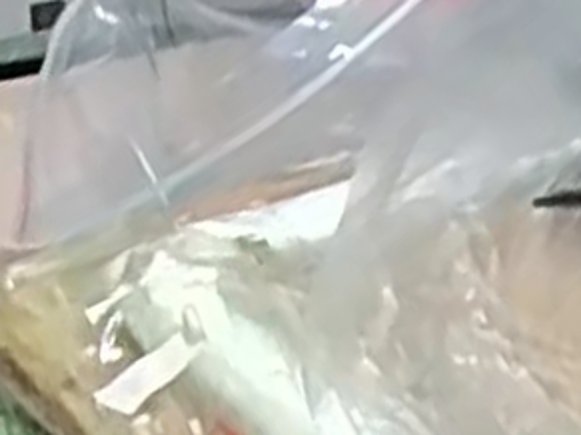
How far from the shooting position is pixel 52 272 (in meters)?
0.397

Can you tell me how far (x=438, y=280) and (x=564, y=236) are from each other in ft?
0.232

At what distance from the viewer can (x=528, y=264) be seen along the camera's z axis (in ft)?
1.282

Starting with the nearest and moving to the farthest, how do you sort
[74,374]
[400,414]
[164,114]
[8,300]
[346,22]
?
[400,414] < [74,374] < [8,300] < [346,22] < [164,114]

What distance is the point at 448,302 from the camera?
34.2cm

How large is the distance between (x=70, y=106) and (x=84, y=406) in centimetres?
25.8

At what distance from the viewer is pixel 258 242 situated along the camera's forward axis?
38.2 centimetres

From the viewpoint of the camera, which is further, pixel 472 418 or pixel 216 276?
pixel 216 276

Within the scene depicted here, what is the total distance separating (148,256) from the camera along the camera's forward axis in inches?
14.49

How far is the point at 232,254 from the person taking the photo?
1.242 feet

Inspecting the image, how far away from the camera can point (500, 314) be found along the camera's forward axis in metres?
0.361

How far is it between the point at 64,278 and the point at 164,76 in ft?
0.706

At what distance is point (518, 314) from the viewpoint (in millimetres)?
366

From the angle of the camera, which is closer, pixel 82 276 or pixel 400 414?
pixel 400 414

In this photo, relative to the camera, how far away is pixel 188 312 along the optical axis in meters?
0.350

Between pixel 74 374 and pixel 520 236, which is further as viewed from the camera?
pixel 520 236

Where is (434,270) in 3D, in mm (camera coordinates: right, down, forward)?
(34, 12, 348)

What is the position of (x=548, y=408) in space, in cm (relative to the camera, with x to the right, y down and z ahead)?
(5.7, 4.2, 32.9)

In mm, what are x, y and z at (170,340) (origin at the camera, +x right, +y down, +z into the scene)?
(-28, 29, 344)

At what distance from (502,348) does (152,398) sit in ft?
0.264

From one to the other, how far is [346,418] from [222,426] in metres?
0.049

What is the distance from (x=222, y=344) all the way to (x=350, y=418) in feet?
0.219

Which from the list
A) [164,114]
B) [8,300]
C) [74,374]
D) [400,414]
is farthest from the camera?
[164,114]
